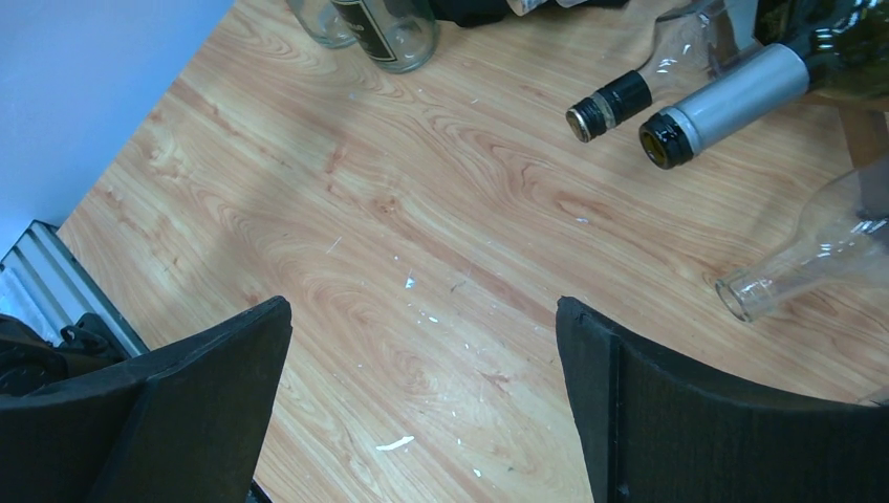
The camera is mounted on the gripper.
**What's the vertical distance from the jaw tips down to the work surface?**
23.3 centimeters.

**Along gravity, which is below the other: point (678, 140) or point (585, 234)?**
Point (585, 234).

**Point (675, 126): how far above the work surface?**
16.5 centimeters.

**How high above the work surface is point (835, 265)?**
8.0 centimeters.

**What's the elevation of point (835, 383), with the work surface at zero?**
0.0 centimeters.

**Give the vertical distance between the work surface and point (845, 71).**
15.6 centimeters.

